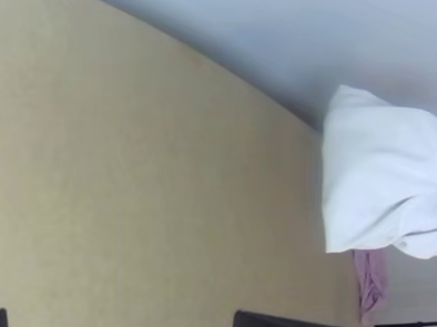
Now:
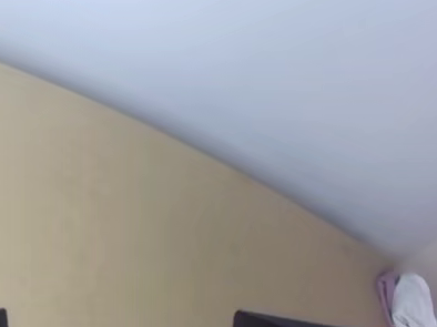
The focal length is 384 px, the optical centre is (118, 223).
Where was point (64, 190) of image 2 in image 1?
out of view
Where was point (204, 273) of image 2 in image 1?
[129, 182]
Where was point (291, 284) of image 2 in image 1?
[241, 191]
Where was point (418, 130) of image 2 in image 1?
[413, 37]
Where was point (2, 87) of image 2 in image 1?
out of view
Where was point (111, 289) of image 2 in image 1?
out of view
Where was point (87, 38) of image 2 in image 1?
out of view
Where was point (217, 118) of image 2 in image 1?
out of view
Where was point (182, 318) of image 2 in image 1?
[94, 245]
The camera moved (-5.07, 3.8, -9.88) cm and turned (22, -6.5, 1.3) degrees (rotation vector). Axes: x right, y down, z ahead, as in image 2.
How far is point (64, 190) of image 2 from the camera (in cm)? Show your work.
Same point in image 1: out of view, so can't triangulate
Estimated depth ≈ 39.9 cm
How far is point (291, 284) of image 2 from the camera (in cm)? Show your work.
Same point in image 1: (241, 191)
Lens distortion: too large to triangulate
Estimated depth ≈ 52.6 cm
